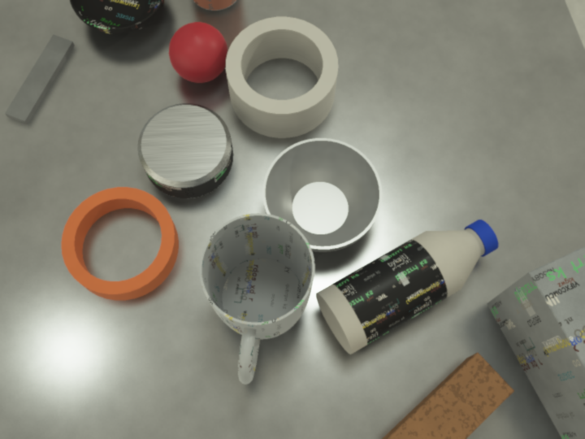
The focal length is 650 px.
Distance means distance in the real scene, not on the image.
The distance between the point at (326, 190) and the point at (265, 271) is 3.8 inches.
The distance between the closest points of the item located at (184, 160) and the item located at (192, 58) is 1.1 inches.
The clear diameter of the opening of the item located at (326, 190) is 3.9 inches.
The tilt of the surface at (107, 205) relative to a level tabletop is 89 deg.
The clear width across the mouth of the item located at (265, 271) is 3.2 inches.
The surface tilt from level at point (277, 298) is 0 deg.
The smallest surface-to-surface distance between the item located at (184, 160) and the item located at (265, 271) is 2.8 inches.
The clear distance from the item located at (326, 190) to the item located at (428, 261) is 0.8 inches.
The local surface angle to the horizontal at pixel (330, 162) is 50 deg.
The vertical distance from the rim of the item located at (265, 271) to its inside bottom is 3.9 inches.
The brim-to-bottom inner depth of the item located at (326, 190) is 1.5 inches.
